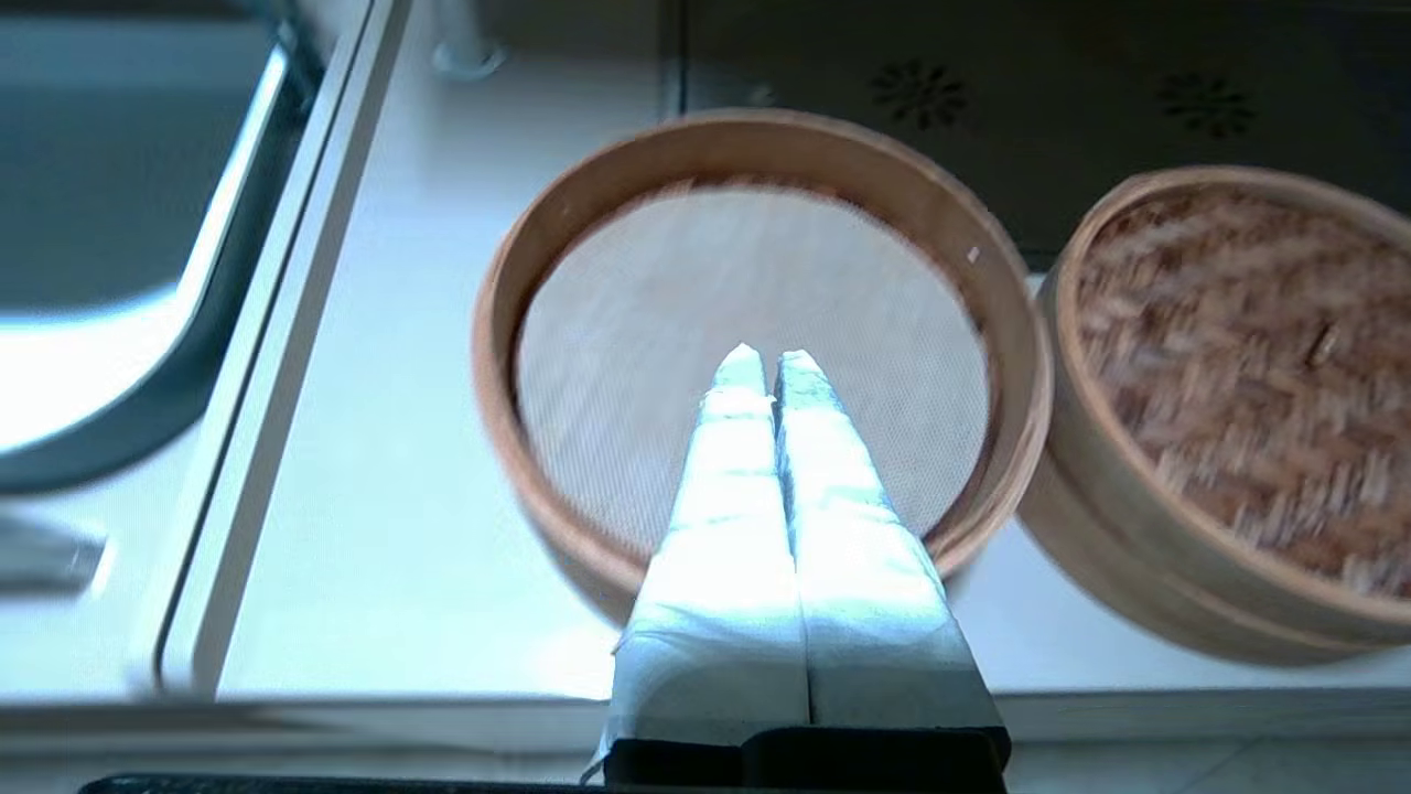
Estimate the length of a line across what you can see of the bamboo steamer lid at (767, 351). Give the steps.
Actual span: about 24.1 cm
Edge pixels: (477, 391), (1036, 315)
Span in the image = sqrt((1036 - 477)^2 + (391 - 315)^2) = 564 px
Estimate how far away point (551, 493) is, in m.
0.276
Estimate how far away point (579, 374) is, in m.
0.316
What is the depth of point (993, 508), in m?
0.275
